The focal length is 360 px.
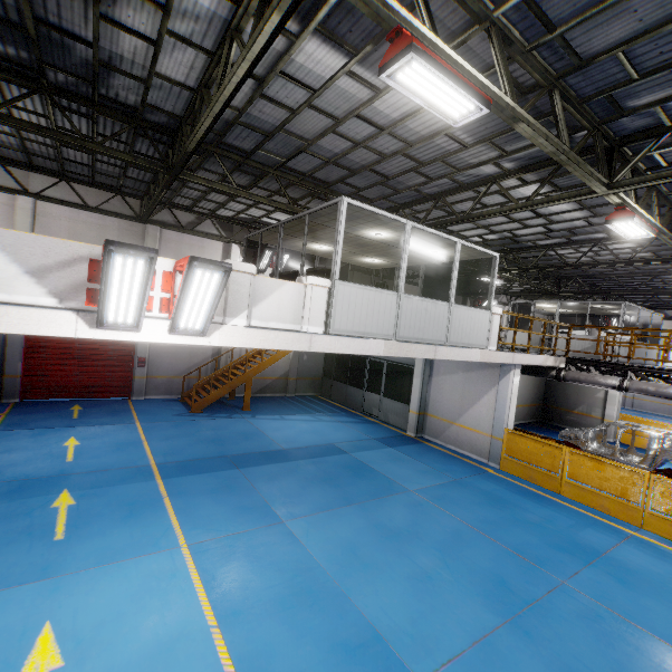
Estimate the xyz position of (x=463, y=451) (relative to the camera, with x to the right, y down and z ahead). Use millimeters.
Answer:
(4992, 4523, 13854)

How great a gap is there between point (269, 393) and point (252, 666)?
53.2 feet

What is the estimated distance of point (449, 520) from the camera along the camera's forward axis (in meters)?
8.62

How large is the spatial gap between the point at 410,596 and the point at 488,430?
8.40m

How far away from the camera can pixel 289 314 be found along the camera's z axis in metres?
7.38

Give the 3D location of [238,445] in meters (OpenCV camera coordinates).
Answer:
(-3.30, 3.73, 12.07)

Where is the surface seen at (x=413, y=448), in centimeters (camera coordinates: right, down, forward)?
(304, 440, 1389)

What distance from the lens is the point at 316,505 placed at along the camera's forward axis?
868 centimetres

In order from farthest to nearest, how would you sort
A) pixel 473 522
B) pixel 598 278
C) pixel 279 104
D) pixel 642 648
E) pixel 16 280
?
pixel 598 278
pixel 473 522
pixel 279 104
pixel 642 648
pixel 16 280

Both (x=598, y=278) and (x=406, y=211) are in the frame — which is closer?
(x=406, y=211)

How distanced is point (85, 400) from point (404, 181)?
1568 cm

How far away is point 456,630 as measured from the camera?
5.37 meters

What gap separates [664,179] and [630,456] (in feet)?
40.4

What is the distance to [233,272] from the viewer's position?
657cm

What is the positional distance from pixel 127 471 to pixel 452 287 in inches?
396

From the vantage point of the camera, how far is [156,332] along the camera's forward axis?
591 cm

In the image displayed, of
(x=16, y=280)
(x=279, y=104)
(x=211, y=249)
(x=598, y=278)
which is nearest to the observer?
(x=16, y=280)

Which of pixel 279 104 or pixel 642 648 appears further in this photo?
pixel 279 104

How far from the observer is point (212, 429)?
1352 cm

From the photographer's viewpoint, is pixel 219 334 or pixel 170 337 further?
pixel 219 334

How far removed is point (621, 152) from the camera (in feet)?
26.5

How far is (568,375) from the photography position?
1367cm

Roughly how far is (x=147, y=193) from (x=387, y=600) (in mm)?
16328
